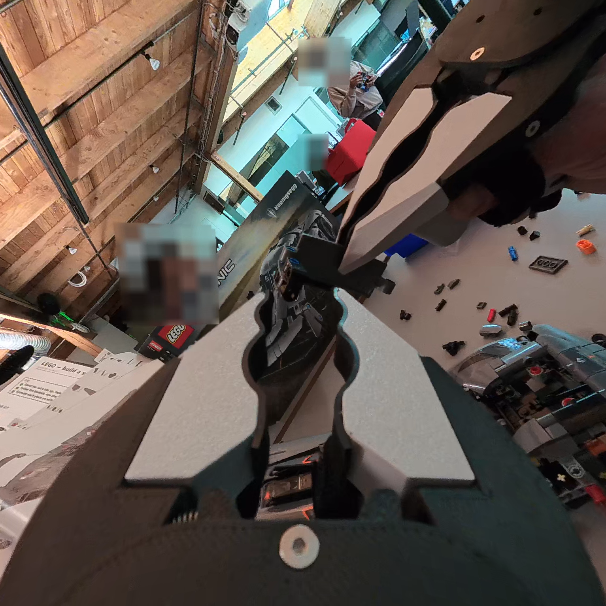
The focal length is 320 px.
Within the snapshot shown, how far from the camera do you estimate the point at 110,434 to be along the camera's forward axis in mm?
69

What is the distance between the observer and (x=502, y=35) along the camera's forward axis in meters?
0.147

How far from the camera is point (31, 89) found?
299.5cm

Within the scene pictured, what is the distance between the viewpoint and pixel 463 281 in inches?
16.02

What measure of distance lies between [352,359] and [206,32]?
6.391 m

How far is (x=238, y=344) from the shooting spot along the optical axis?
98 millimetres

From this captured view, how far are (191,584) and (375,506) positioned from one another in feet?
0.104

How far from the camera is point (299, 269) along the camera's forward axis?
165 millimetres

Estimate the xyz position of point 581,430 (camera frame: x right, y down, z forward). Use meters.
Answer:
(0.145, 0.067, 0.161)

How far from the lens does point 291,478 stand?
24.1cm

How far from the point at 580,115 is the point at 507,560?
17.6 centimetres

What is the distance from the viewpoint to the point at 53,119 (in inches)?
138.51

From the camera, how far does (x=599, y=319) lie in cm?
24.0

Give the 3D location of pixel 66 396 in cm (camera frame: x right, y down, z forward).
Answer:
(-32.5, 13.2, 42.8)

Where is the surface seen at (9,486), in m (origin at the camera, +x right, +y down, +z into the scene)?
(-0.276, 0.174, 0.287)

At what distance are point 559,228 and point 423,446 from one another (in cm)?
37.8

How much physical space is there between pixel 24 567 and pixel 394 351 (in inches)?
3.54
